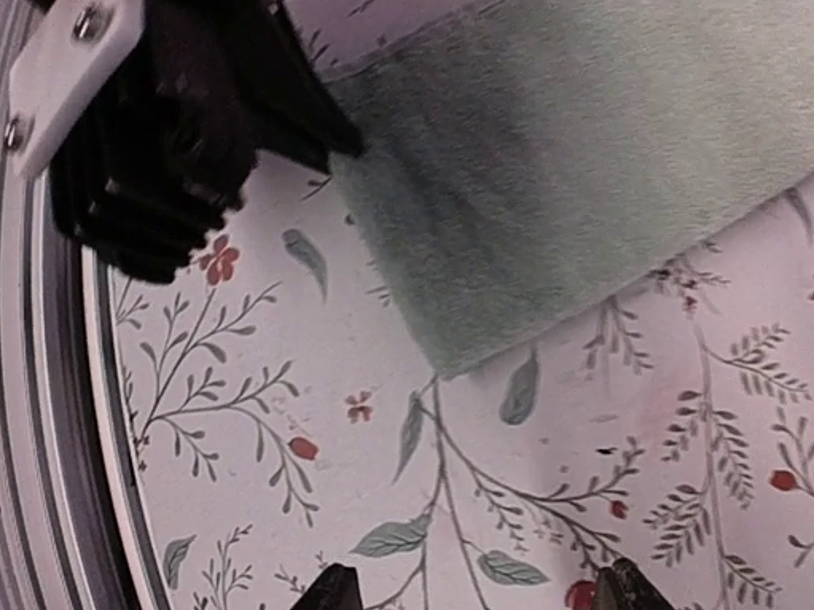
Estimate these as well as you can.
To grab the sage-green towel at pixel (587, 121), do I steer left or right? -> right
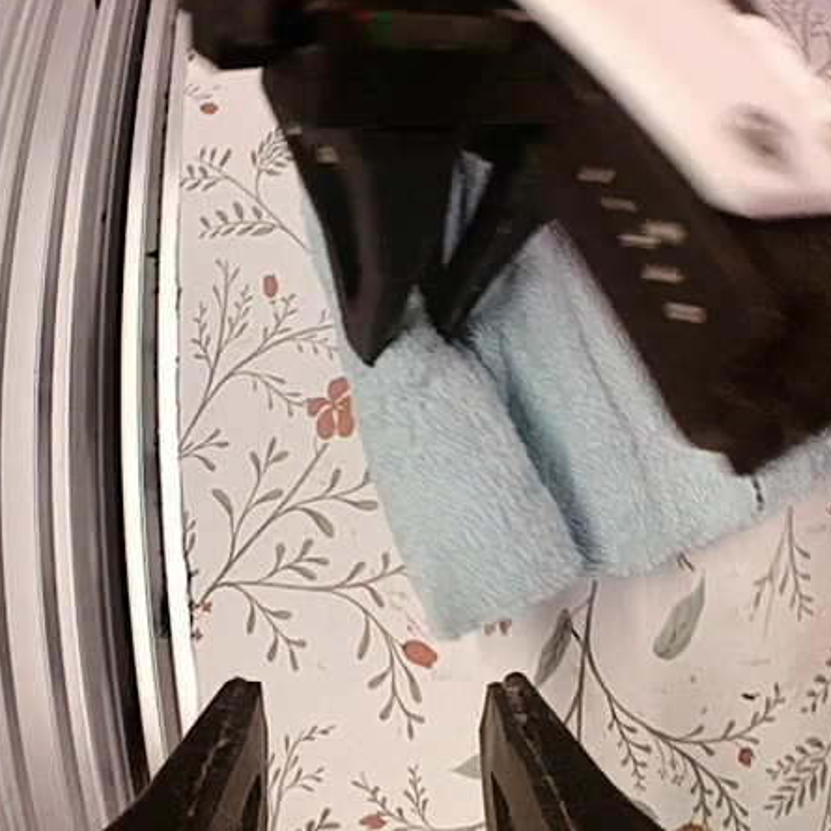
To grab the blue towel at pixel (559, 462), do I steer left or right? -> right
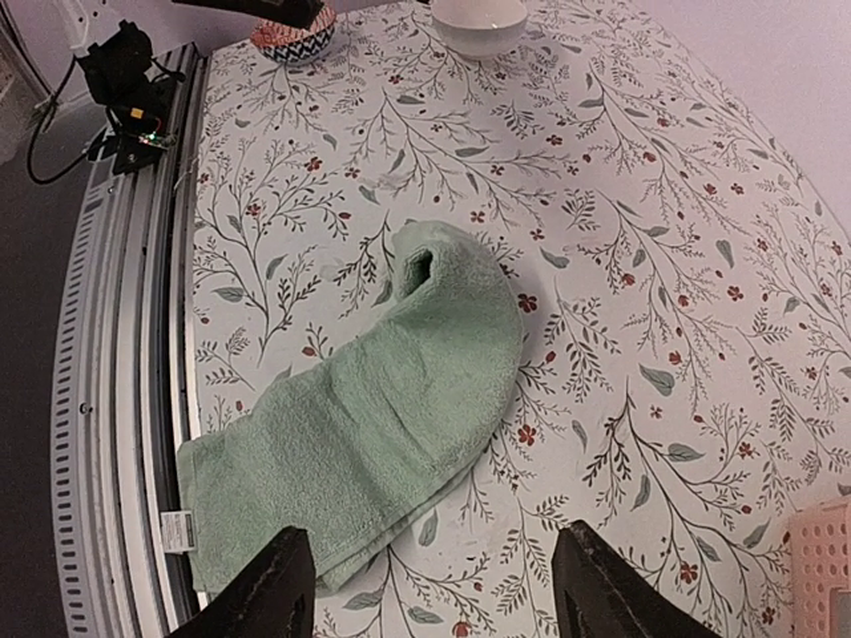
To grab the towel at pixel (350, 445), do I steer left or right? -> left
